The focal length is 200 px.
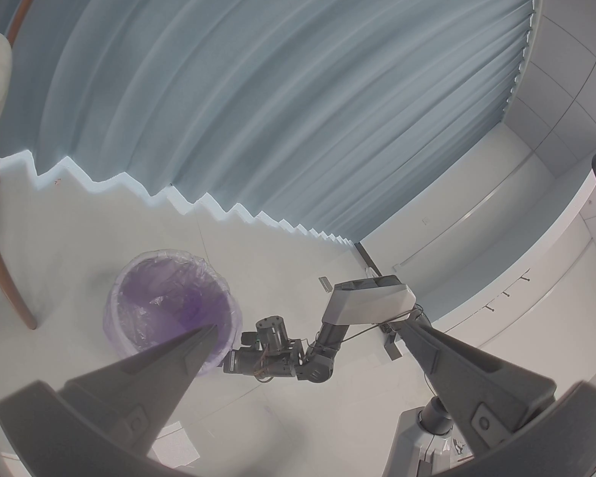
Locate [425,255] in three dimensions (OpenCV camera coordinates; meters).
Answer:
(1.604, 0.231, 2.209)

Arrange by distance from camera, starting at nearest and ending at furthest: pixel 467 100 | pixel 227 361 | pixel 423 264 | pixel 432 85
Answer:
pixel 227 361, pixel 432 85, pixel 467 100, pixel 423 264

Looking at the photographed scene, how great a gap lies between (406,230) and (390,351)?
5.048ft

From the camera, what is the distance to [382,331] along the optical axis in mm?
1508

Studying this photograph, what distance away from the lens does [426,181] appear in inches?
76.49

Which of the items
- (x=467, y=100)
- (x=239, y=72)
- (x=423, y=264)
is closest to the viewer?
(x=239, y=72)

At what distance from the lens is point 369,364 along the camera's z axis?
3.437 ft

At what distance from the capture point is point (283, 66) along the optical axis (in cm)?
48.6

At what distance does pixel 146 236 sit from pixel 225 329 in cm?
44.6

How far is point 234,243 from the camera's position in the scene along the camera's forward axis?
88.2 centimetres

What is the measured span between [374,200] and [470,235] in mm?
1482

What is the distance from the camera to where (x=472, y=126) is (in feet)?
4.310

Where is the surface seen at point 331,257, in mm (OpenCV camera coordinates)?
(289, 163, 1691)

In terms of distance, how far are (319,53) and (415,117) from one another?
814 mm

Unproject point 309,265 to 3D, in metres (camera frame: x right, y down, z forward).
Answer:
(0.075, 0.180, 1.302)

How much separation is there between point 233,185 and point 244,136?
27.3 cm

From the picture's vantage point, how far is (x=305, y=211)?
4.501 ft

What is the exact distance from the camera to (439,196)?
206.9 centimetres

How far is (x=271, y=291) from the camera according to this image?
34.19 inches

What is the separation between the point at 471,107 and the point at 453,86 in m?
0.524

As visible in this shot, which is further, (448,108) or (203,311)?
(448,108)

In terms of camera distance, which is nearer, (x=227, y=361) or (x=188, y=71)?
(x=227, y=361)

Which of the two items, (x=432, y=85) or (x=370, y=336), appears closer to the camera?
(x=432, y=85)
